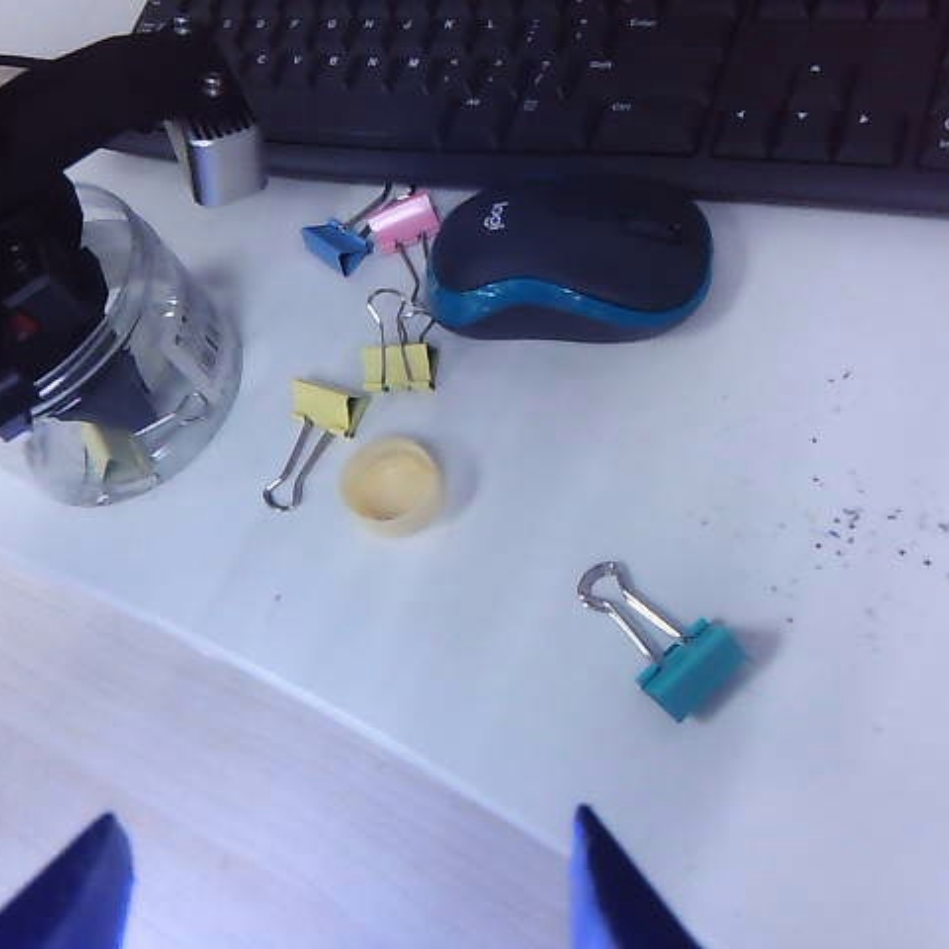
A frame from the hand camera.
The cream disc at (392, 481) sits twenty-one centimetres from the gripper's fingertips.
